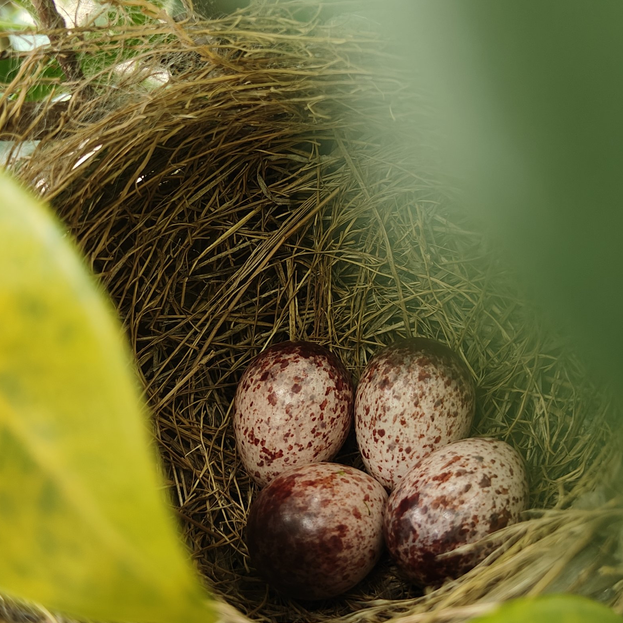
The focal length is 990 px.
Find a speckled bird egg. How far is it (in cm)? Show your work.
Position in the image: (410, 406)
Endpoints: (374, 475), (446, 345)
Apparent size = √((446 − 374)² + (475 − 345)²) = 149 px
Real size ≈ 2.2 cm
Distance = focal length × real size / apparent size = 990 × 2.2 / 149 = 14.6 cm
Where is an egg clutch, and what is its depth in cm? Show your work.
Position in the image: (398, 458)
Endpoints: (238, 445), (527, 493)
Apparent size = √((527 − 238)² + (493 − 445)²) = 293 px
Real size ≈ 4.1 cm
Distance = focal length × real size / apparent size = 990 × 4.1 / 293 = 13.9 cm
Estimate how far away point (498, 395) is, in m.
0.151
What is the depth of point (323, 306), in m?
0.164
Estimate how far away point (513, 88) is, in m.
0.060
